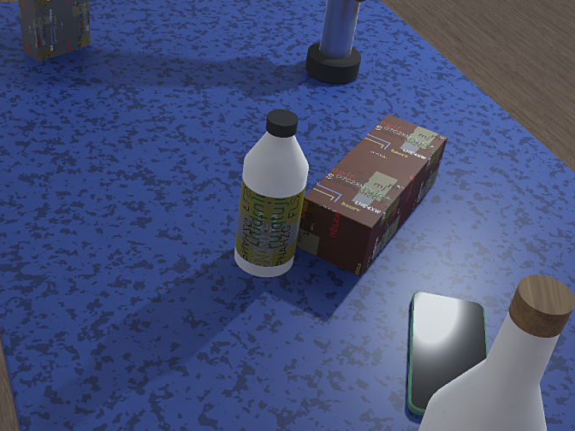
Input: Can you tell if the phone @ (441, 344) is closer to the camera than point (346, 41)? (Y/N)
Output: Y
Input: Work out which of point (103, 0) and point (259, 258) is closer to the camera.
Output: point (259, 258)
Input: the bottle @ (271, 198) further from lens than point (44, 200)
(Y/N)
Output: N
Input: Depth of point (281, 204) from the viewer in cm? Just the number.
Output: 78.9
